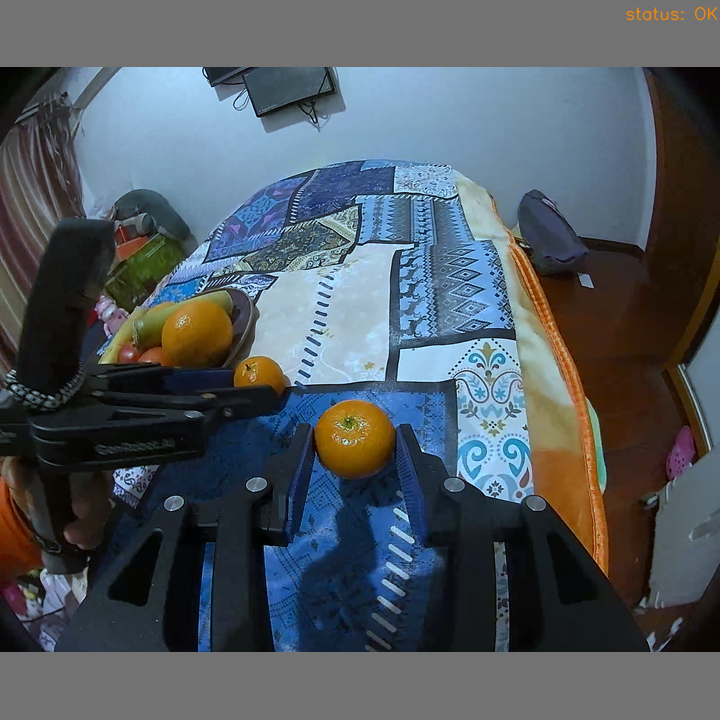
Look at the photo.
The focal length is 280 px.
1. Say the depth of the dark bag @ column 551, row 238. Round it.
Approximately 96 cm.
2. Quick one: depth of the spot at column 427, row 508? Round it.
7 cm, roughly.
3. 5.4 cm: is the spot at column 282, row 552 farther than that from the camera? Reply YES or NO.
YES
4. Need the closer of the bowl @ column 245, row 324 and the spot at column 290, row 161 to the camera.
the bowl @ column 245, row 324
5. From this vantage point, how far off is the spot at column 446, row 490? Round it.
Maybe 7 cm.
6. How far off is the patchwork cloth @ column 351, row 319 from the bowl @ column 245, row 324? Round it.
Around 11 cm.
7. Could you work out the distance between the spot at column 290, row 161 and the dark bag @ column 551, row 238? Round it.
It comes to 134 cm.
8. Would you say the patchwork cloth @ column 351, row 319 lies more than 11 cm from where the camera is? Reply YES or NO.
YES
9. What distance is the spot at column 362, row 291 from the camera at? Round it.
22 cm or so.
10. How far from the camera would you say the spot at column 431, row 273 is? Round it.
Approximately 20 cm.
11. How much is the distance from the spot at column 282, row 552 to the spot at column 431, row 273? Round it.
My estimate is 22 cm.
